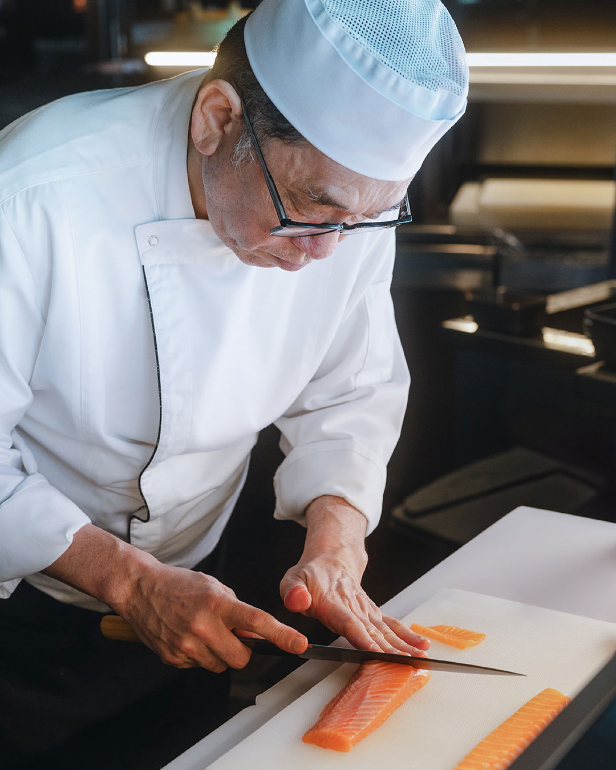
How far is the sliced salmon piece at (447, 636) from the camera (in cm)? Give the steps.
Opposite edges: (411, 624), (480, 642)
Real span ≈ 9.2 cm
Span in pixels = √((480 − 411)² + (642 − 624)²) = 71 px
Focal length ≈ 850 px
Distance from the camera = focal length × real span ÷ span in pixels = 850 × 9.2 ÷ 71 = 110.1 cm
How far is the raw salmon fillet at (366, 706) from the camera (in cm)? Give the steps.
Opposite edges: (317, 746), (406, 665)
Real span ≈ 13.8 cm
Span in pixels = √((406 − 317)² + (746 − 665)²) = 120 px
Distance from the camera = focal length × real span ÷ span in pixels = 850 × 13.8 ÷ 120 = 97.8 cm
